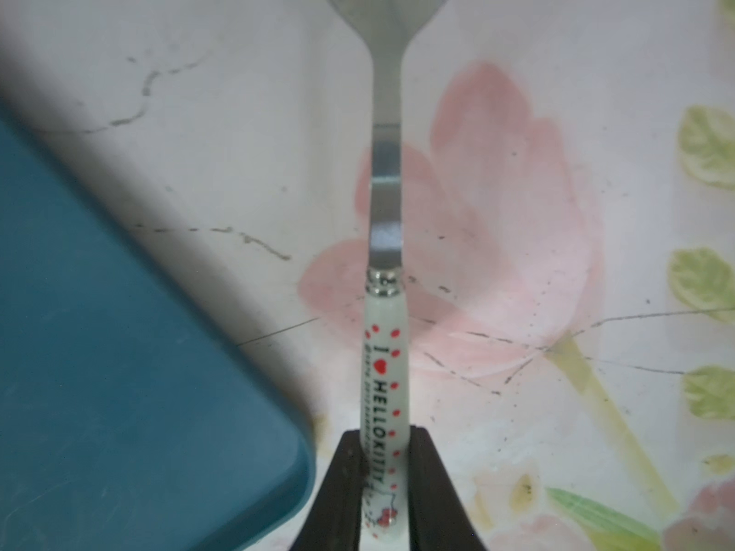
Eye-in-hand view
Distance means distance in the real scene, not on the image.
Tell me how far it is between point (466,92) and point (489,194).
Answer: about 31mm
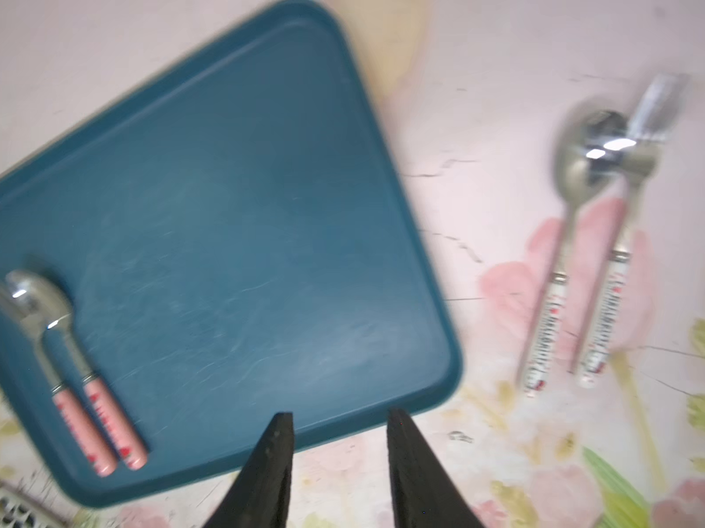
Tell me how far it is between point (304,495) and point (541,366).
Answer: about 222mm
